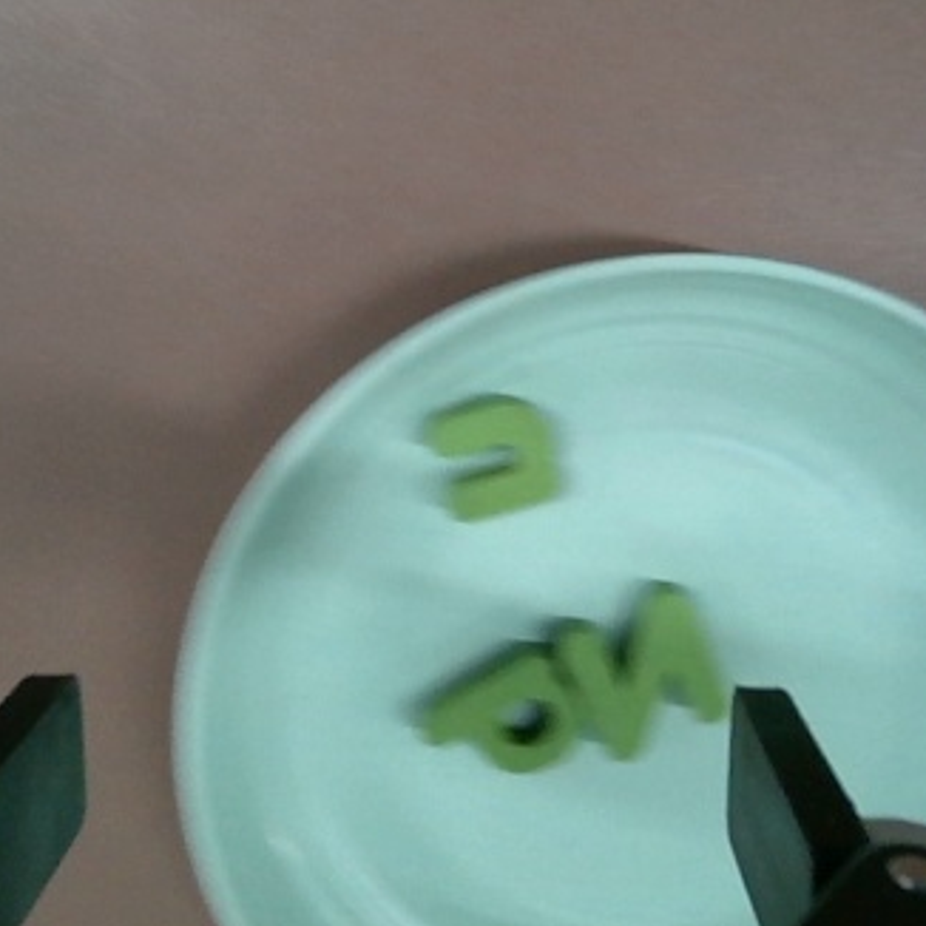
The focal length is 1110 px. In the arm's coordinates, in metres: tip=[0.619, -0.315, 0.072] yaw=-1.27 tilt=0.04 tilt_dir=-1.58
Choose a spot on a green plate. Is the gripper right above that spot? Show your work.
Green plate: at (901, 549)
Going straight down, the gripper lands at: (415, 580)
Gap right in the picture ≈ 0.104 m
Gap up in the picture ≈ 0.004 m
Picture right, in the arm's axes = (cos(yaw), sin(yaw)) = (cos(-1.27), sin(-1.27)) = (0.296, -0.955)
Picture up, in the arm's axes = (-sin(yaw), cos(yaw)) = (0.955, 0.296)
Move = gap right × picture right + gap up × picture up = 0.104 × (0.296, -0.955) + 0.004 × (0.955, 0.296) = (0.035, -0.098) m
New position = tip + move = (0.619, -0.315) + (0.035, -0.098) = (0.654, -0.413) m
Distance to move = √(0.035² + (-0.098)²) = 0.104 m
Lined up (within 0.02 m)? 0.104 ≥ 0.02, so no
